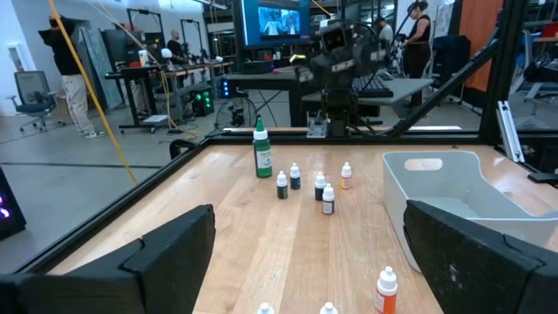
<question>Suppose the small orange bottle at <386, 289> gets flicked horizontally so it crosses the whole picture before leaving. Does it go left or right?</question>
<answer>Left.</answer>
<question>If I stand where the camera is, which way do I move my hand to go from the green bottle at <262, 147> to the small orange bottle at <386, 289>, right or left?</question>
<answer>Right.</answer>
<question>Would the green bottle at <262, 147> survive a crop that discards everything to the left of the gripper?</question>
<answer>No.</answer>
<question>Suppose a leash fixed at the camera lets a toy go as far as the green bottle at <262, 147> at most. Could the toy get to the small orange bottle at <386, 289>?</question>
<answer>Yes.</answer>
